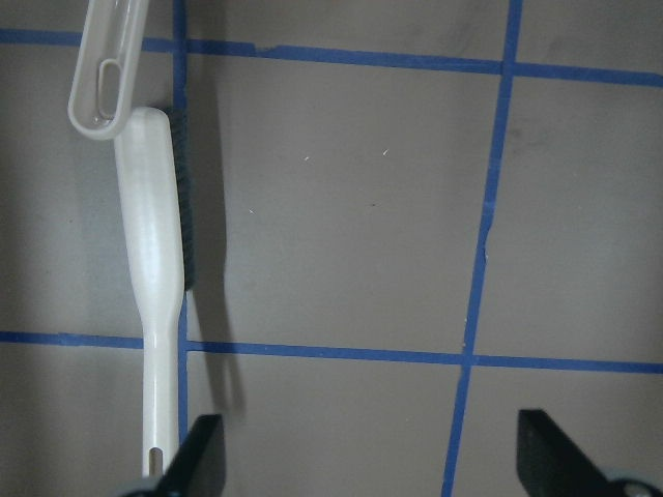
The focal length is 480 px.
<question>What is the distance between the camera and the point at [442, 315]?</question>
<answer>Estimated at 16.0 inches.</answer>
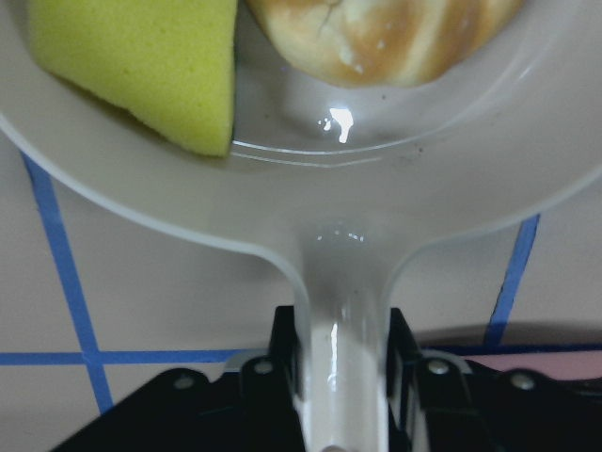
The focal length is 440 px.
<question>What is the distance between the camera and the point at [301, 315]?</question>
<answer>Estimated at 5.4 inches.</answer>
